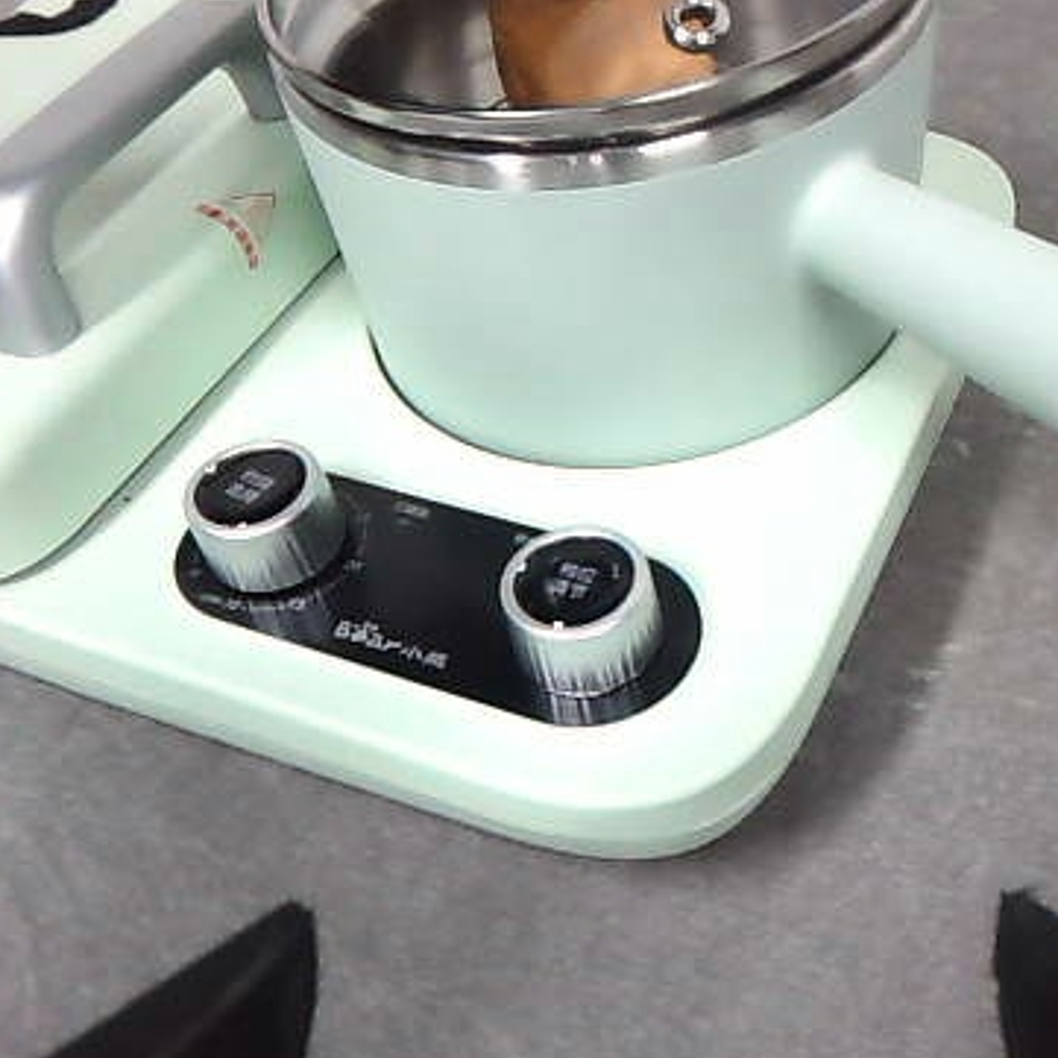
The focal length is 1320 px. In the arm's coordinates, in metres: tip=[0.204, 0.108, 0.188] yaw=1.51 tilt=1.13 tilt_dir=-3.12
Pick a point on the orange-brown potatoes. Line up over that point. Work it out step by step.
Orange-brown potatoes: pixel (570, 16)
Going straight down, the gripper lands: below the image
Error right in the image ~ -0.023 m
Error up in the image ~ 0.256 m
Image right, in the arm's axes = (cos(yaw), sin(yaw)) = (cos(1.51), sin(1.51)) = (0.061, 0.998)
Image up, in the arm's axes = (-sin(yaw), cos(yaw)) = (-0.998, 0.061)
Move = error right * image right + error up * image up = -0.023 * (0.061, 0.998) + 0.256 * (-0.998, 0.061) = (-0.257, -0.007) m
New position = tip + move = (0.204, 0.108) + (-0.257, -0.007) = (-0.053, 0.101) m
Distance to move = sqrt((-0.257)**2 + (-0.007)**2) = 0.257 m
Lined up before the move (within 0.02 m)? 0.257 >= 0.02, so no
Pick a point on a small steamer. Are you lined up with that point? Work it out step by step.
Small steamer: pixel (611, 262)
Going straight down, the gripper lands: below the image
Error right in the image ~ -0.016 m
Error up in the image ~ 0.187 m
Image right, in the arm's axes = (cos(yaw), sin(yaw)) = (cos(1.51), sin(1.51)) = (0.061, 0.998)
Image up, in the arm's axes = (-sin(yaw), cos(yaw)) = (-0.998, 0.061)
Move = error right * image right + error up * image up = -0.016 * (0.061, 0.998) + 0.187 * (-0.998, 0.061) = (-0.188, -0.005) m
New position = tip + move = (0.204, 0.108) + (-0.188, -0.005) = (0.016, 0.103) m
Distance to move = sqrt((-0.188)**2 + (-0.005)**2) = 0.188 m
Lined up (within 0.02 m)? 0.188 >= 0.02, so no
